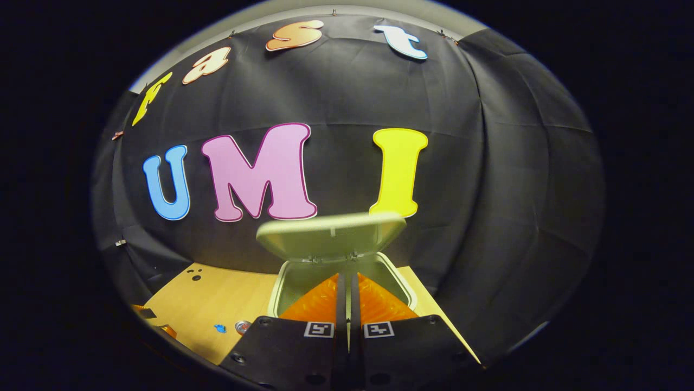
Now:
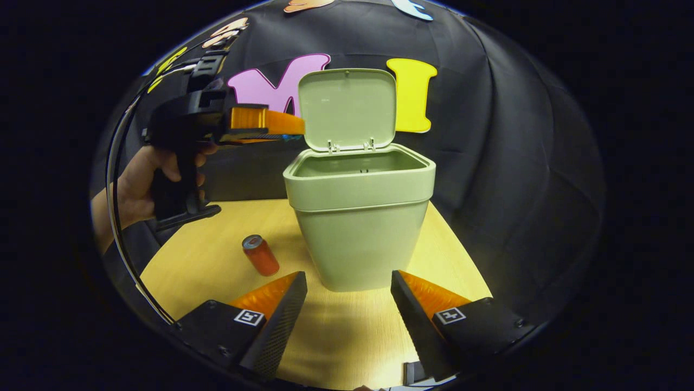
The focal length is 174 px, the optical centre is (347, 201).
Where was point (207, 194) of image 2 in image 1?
[191, 258]
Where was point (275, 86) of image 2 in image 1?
[251, 164]
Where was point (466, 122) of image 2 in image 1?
[455, 194]
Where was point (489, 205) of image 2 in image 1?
[477, 270]
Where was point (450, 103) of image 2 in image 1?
[439, 177]
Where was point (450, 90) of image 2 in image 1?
[439, 158]
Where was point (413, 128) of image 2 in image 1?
[399, 212]
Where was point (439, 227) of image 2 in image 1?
[425, 306]
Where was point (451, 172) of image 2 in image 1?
[438, 245]
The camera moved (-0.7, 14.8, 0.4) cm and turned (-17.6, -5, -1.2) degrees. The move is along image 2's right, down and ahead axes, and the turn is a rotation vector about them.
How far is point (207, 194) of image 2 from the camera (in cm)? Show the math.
Match in image 1: (191, 258)
Lens distortion: too large to triangulate
Depth by eye ≈ 68.3 cm
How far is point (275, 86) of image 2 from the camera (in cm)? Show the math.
Match in image 1: (251, 164)
Lens distortion: too large to triangulate
Depth by eye ≈ 38.4 cm
